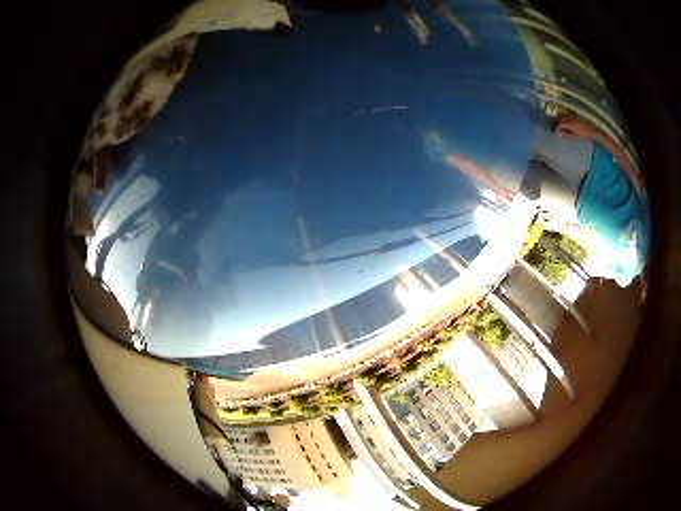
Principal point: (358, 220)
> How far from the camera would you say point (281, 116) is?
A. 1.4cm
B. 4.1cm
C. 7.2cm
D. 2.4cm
C. 7.2cm
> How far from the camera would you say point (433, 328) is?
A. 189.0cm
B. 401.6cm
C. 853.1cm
B. 401.6cm
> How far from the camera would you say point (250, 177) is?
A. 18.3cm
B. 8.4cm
B. 8.4cm
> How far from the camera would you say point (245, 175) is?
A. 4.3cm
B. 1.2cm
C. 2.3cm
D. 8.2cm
D. 8.2cm
